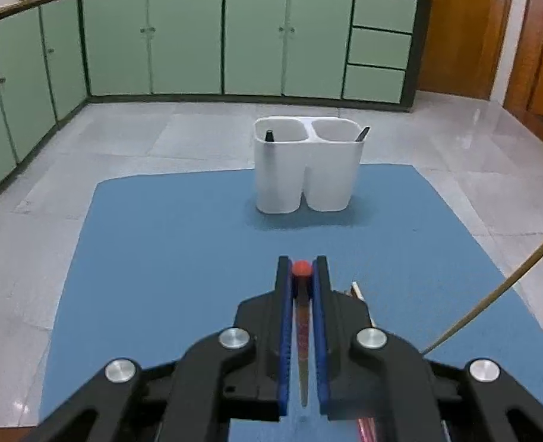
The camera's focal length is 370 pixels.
* **depth to the white two-compartment plastic utensil holder:** 50.5 cm
* **est. distance the spot at pixel x=174, y=291 to the spot at pixel x=394, y=95:** 208.7 cm
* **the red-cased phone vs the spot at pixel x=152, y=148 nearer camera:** not visible
* **range to the blue-covered bench near x=157, y=243:** 47.8 cm
* **distance camera to the spot at pixel x=293, y=176:** 49.8 cm
